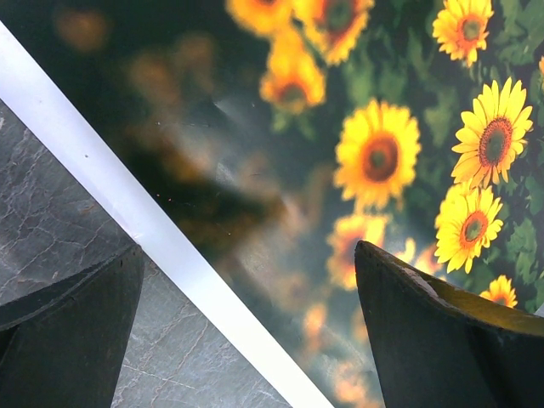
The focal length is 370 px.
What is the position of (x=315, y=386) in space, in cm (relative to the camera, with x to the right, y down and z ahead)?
(2.4, 10.2, 20.7)

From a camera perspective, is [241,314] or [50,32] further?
[241,314]

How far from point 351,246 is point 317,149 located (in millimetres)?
57

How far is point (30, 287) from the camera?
0.13 m

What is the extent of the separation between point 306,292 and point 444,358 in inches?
4.34

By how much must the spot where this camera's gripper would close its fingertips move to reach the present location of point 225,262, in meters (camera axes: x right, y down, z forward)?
(-0.011, 0.007, 0.017)

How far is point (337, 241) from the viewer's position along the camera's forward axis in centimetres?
19.2

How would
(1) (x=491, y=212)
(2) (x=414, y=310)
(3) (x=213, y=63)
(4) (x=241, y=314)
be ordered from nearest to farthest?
1. (2) (x=414, y=310)
2. (3) (x=213, y=63)
3. (4) (x=241, y=314)
4. (1) (x=491, y=212)

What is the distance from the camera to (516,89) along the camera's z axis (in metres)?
0.23

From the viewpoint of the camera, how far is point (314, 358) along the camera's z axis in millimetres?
201

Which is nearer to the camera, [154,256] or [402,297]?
[402,297]

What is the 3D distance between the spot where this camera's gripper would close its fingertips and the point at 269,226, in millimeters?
27

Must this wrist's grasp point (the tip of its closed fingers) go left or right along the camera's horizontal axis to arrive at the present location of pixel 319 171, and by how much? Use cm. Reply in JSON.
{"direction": "right", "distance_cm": 3.3}

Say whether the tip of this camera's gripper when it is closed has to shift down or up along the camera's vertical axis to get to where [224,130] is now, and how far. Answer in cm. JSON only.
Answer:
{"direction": "up", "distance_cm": 5.0}

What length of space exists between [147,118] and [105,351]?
3.28 inches

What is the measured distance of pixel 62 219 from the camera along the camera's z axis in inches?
5.25

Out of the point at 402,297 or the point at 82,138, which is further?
the point at 82,138

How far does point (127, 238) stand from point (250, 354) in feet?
0.28

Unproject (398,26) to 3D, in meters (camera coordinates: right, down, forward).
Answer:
(0.062, -0.087, 0.183)

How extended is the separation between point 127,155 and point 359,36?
0.392 feet

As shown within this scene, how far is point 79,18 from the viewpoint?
0.12 m

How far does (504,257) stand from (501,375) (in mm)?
234

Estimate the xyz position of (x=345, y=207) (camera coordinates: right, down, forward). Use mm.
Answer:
(37, 2, 190)

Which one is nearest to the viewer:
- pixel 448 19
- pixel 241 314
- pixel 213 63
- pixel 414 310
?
pixel 414 310

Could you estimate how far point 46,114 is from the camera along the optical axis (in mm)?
123

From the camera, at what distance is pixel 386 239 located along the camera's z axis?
0.21m

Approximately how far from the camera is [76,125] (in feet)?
0.42
